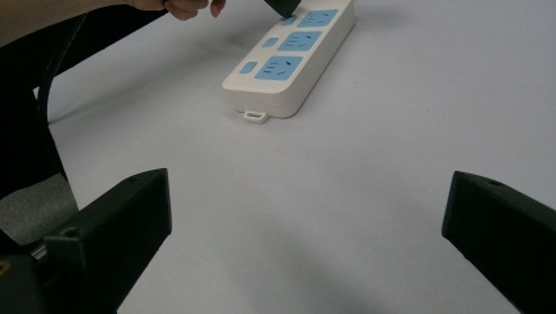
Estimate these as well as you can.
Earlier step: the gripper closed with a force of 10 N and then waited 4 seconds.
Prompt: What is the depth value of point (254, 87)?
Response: Around 9.2 inches.

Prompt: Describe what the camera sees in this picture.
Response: A white power strip with blue sockets lies on a pale, plain surface, and part of a person's hand and arm shows at the upper left. Something dark is touching the far end of the strip. Two black gripper fingers reach in from the left and right edges.

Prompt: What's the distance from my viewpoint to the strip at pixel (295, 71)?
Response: About 9.1 inches from the camera.

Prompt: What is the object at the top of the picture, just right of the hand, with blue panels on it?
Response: A white power strip

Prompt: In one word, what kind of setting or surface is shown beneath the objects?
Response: Table

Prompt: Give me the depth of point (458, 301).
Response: About 5.1 inches.

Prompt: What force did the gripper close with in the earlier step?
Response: 10 N

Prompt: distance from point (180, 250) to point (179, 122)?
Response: About 5.6 inches.

